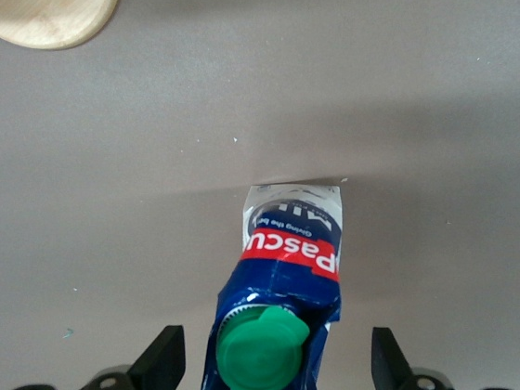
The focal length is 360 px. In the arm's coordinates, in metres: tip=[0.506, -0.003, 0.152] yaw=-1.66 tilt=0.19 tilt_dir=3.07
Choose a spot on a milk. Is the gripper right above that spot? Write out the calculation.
Milk: at (279, 305)
Spot straight below the gripper: (277, 351)
Gap right in the image ≈ 0.003 m
Gap up in the image ≈ 0.036 m
Image right, in the arm's axes = (cos(yaw), sin(yaw)) = (cos(-1.66), sin(-1.66)) = (-0.089, -0.996)
Image up, in the arm's axes = (-sin(yaw), cos(yaw)) = (0.996, -0.089)
Move = gap right · image right + gap up · image up = 0.003 · (-0.089, -0.996) + 0.036 · (0.996, -0.089) = (0.036, -0.006) m
New position = tip + move = (0.506, -0.003) + (0.036, -0.006) = (0.542, -0.009) m
Length of the move = √(0.036² + (-0.006)²) = 0.036 m
Lined up (within 0.02 m)? 0.036 ≥ 0.02, so no
